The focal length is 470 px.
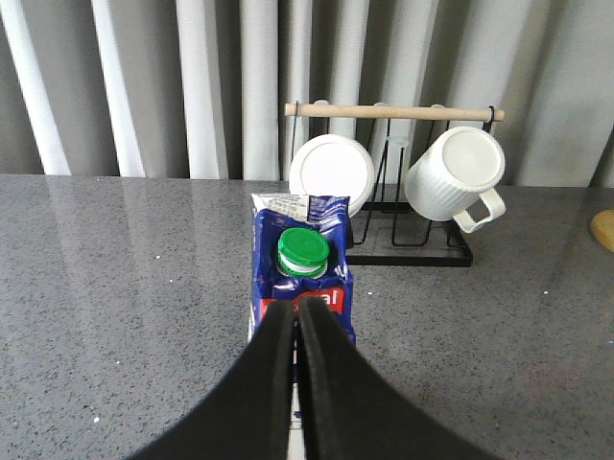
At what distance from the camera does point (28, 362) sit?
42.8cm

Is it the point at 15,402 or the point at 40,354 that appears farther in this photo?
the point at 40,354

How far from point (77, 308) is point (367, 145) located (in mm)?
447

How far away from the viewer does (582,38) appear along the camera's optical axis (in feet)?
2.10

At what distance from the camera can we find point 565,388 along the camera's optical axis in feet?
1.40

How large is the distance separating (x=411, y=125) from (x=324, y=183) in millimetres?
281

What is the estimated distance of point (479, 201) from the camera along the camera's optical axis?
0.57m

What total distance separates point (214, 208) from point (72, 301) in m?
0.22

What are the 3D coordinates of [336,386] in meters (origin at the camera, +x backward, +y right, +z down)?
(-0.074, 0.005, 0.028)

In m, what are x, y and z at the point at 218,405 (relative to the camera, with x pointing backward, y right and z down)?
(-0.069, -0.013, 0.029)

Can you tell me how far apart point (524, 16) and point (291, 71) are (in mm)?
305

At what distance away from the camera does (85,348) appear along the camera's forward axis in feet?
1.46

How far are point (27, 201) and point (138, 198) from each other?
0.479 ft

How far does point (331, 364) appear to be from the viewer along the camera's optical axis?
0.08m

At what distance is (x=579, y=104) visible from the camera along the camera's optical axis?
2.254 feet

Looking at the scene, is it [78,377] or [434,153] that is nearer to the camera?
[78,377]

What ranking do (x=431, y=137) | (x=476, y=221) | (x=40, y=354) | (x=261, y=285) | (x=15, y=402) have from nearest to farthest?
(x=261, y=285), (x=15, y=402), (x=40, y=354), (x=476, y=221), (x=431, y=137)

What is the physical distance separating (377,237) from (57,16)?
505mm

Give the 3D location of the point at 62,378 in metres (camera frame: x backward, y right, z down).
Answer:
(-0.415, -0.214, 0.148)

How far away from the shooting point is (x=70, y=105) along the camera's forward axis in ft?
2.22

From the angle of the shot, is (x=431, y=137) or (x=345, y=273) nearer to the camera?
(x=345, y=273)

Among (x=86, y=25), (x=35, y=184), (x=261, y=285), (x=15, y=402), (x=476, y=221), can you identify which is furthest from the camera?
(x=35, y=184)

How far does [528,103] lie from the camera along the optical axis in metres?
0.73
